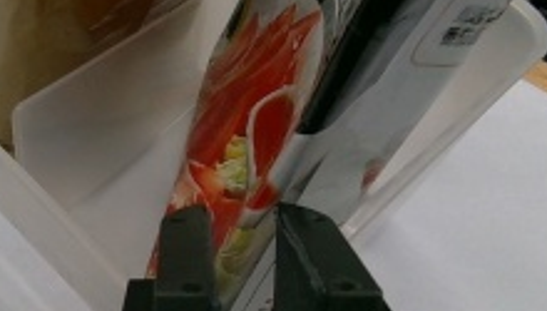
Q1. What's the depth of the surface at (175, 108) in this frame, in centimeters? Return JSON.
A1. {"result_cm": 23.6}

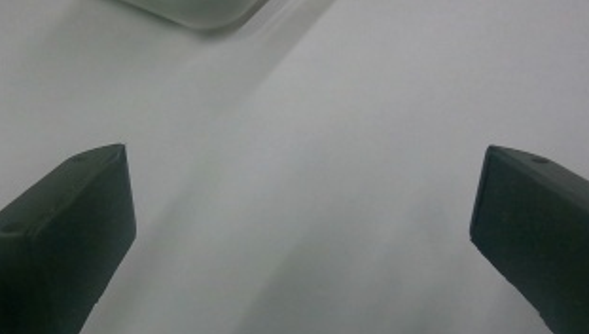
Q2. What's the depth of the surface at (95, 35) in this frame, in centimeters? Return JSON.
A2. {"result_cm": 22.1}

